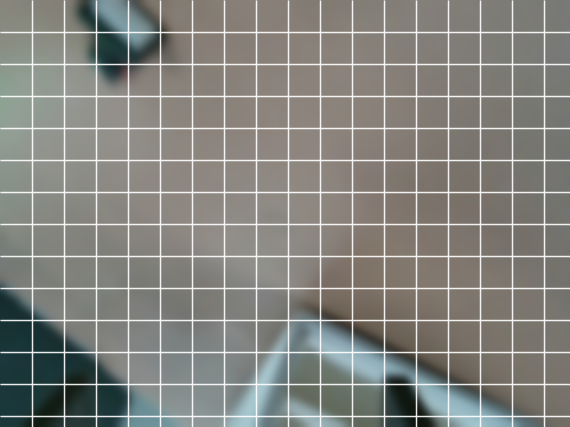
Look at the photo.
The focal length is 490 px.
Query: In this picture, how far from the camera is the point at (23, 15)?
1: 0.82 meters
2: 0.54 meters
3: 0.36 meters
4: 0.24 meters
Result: 3: 0.36 meters
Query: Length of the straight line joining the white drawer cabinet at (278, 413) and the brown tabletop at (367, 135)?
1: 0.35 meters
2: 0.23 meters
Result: 2: 0.23 meters
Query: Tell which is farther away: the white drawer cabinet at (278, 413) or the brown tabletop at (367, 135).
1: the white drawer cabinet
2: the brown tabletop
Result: 1: the white drawer cabinet
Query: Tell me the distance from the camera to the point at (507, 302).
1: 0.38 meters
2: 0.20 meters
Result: 1: 0.38 meters
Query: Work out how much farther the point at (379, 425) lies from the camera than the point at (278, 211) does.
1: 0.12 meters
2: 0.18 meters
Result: 1: 0.12 meters
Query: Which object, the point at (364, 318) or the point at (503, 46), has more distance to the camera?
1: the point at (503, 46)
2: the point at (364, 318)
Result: 2: the point at (364, 318)
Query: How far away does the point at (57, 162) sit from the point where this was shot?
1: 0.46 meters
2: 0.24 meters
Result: 1: 0.46 meters
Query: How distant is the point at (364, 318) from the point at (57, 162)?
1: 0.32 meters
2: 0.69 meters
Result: 1: 0.32 meters
